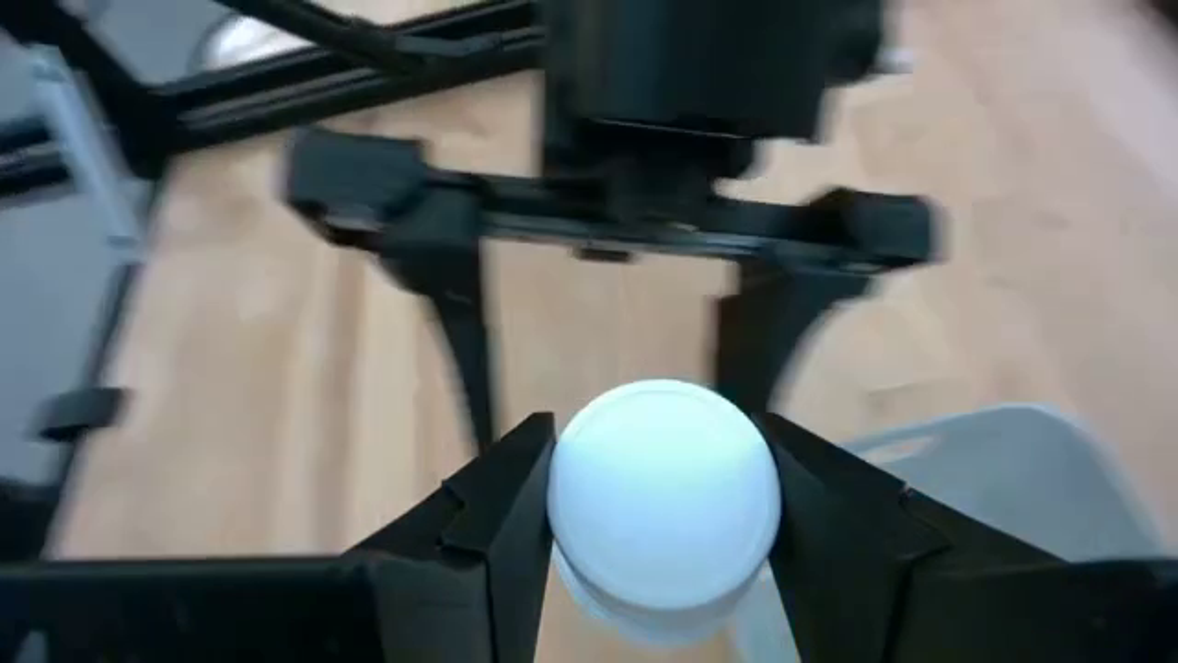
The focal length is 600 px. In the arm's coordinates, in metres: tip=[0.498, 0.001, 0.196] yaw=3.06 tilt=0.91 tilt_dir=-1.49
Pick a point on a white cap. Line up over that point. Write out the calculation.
White cap: pixel (665, 490)
Spot straight below the gripper: (649, 435)
Offset right in the image ≈ 0.004 m
Offset up in the image ≈ -0.017 m
Image right, in the arm's axes = (cos(yaw), sin(yaw)) = (cos(3.06), sin(3.06)) = (-0.997, 0.082)
Image up, in the arm's axes = (-sin(yaw), cos(yaw)) = (-0.082, -0.997)
Move = offset right × image right + offset up × image up = 0.004 × (-0.997, 0.082) + (-0.017) × (-0.082, -0.997) = (-0.003, 0.017) m
Goal = tip + move = (0.498, 0.001) + (-0.003, 0.017) = (0.495, 0.018) m
Length of the move = √((-0.003)² + 0.017²) = 0.017 m
Lined up already (within 0.02 m)? 0.017 < 0.02, so yes
